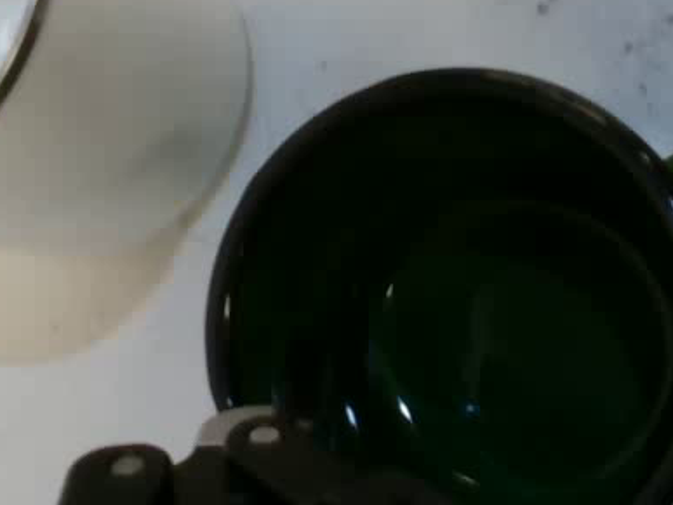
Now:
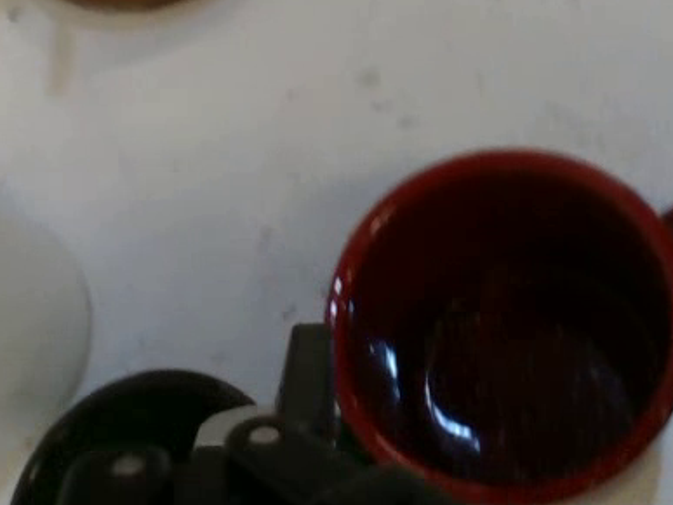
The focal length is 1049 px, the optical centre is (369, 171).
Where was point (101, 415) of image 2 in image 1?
[332, 158]
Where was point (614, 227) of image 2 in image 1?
out of view
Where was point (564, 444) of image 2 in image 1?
out of view
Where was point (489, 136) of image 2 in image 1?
out of view
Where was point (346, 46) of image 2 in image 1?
out of view
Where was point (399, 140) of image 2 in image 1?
out of view
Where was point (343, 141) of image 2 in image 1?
out of view
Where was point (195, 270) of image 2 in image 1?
out of view
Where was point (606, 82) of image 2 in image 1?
out of view
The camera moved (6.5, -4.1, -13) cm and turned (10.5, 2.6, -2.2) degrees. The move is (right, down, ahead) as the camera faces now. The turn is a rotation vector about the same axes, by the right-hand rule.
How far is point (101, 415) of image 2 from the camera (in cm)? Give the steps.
In image 1: (332, 158)
Lens distortion: small
Without the rotation = (332, 158) rotated by (-10.5, -2.6, 2.2) degrees = (280, 350)
Shift in x = 280 − 101 = 179 px
Pixels from centre = 280 − 369 = -89 px
Depth = (focal length × move right − pixels from centre × move ahead) ÷ shift = (1049 × 6.5 − (-89) × (-13)) ÷ 179 = (6818.5 − 1157) ÷ 179 = 5661.5 ÷ 179 = 31.6 cm
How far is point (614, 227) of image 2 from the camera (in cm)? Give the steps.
In image 1: out of view, so can't triangulate
Estimated depth ≈ 29.7 cm
